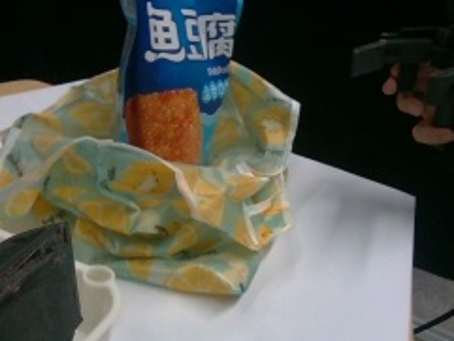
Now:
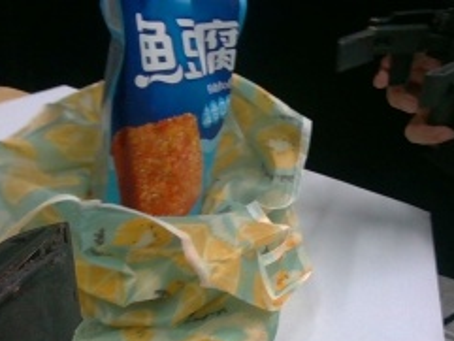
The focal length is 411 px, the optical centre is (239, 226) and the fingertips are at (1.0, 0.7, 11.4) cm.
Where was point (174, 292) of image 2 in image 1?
[171, 232]
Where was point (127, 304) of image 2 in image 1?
[131, 232]
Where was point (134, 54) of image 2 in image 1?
[144, 34]
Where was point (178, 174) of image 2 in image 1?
[179, 140]
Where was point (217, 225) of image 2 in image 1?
[207, 172]
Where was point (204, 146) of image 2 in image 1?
[203, 119]
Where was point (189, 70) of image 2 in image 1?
[191, 52]
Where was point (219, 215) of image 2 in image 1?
[210, 167]
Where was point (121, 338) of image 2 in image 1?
[126, 264]
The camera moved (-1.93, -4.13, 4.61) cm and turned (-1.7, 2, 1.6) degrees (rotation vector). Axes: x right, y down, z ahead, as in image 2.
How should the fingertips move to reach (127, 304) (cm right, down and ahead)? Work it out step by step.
Same point in image 1: (131, 232)
Lens distortion: small
Corrected for the turn = (131, 232) rotated by (1.7, -2, -1.6) degrees = (116, 223)
Disparity in y = 223 - 304 = -81 px
Pixels from centre = 223 - 226 = -3 px
Depth = (focal length · move down - pixels from centre · move ahead) / disparity = (411 · (-4.13) - (-3) · 4.61) / (-81) = (-1697.43 - (-13.83)) / (-81) = -1683.6 / (-81) = 20.8 cm
Right of the camera = (x - centre x) · depth / focal length = (127 - 239) · 20.8 / 411 = -5.7 cm
Down from the camera = (y - centre y) · depth / focal length = (304 - 226) · 20.8 / 411 = 3.9 cm
Offset = (right, down, depth) - fingertips = (-5.7, 3.9, 20.8) - (1.0, 0.7, 11.4) = (-6.7, 3.2, 9.4) cm
Between the fingers? no
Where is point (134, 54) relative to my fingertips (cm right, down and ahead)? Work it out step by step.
Same point in image 1: (144, 34)
Lens distortion: small
Corrected for the turn = (144, 34) rotated by (1.7, -2, -1.6) degrees = (122, 20)
Disparity in y = 20 - 54 = -34 px
Pixels from centre = 20 - 226 = -206 px
Depth = (focal length · move down - pixels from centre · move ahead) / disparity = (411 · (-4.13) - (-206) · 4.61) / (-34) = (-1697.43 - (-949.66)) / (-34) = -747.77 / (-34) = 22.0 cm
Right of the camera = (x - centre x) · depth / focal length = (134 - 239) · 22.0 / 411 = -5.6 cm
Down from the camera = (y - centre y) · depth / focal length = (54 - 226) · 22.0 / 411 = -9.2 cm
Offset = (right, down, depth) - fingertips = (-5.6, -9.2, 22.0) - (1.0, 0.7, 11.4) = (-6.6, -9.9, 10.6) cm
Between the fingers? no
